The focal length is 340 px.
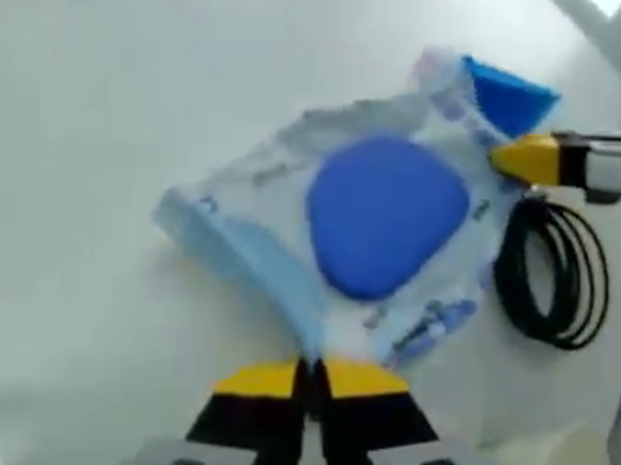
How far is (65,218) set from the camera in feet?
0.417

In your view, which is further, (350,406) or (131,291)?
(131,291)

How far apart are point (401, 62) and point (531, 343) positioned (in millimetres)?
238

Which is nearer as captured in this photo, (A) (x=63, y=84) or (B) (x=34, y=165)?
(B) (x=34, y=165)

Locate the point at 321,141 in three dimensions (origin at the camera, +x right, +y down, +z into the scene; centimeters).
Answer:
(0.6, -4.7, 17.3)

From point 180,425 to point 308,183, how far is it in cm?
12.2

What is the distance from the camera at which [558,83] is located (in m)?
0.409

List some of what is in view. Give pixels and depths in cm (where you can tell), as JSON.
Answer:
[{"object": "round white table", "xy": [97, 79], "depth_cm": 15.8}, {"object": "coiled black cable", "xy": [550, 273]}, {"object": "white-and-blue plastic packet", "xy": [380, 217], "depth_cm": 16.7}]

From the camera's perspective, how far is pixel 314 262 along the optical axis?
148 mm

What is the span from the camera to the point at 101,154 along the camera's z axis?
0.144 m

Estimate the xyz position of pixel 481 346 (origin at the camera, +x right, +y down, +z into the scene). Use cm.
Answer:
(9.8, 6.6, 17.2)

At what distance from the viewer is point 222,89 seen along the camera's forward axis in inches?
7.21

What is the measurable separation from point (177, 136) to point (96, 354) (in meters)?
0.113

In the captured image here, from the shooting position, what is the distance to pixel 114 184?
0.464ft

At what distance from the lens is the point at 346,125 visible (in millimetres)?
182

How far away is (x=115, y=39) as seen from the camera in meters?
0.173

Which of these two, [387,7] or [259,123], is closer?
[259,123]

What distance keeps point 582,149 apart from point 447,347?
0.503 ft
